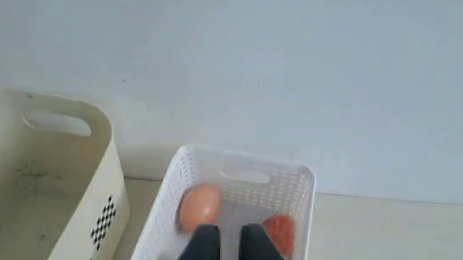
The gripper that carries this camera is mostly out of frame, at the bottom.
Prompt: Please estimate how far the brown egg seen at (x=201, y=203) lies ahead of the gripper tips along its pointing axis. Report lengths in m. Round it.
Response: 0.30 metres

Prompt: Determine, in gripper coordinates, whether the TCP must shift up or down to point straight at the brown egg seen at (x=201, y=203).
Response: down

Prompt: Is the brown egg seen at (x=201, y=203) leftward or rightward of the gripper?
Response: left

